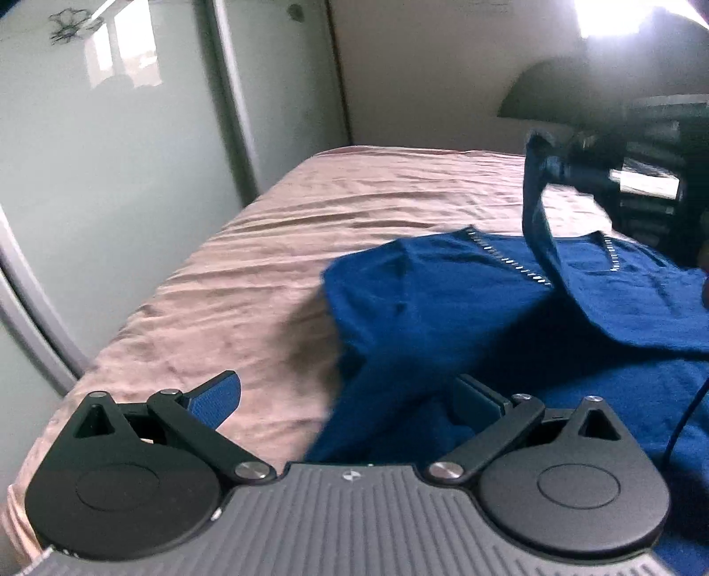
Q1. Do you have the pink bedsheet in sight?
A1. yep

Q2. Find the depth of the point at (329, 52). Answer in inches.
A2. 49

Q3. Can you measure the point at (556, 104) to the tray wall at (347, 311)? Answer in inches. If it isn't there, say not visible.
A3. not visible

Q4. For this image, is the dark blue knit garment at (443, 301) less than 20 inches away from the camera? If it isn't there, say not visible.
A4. yep

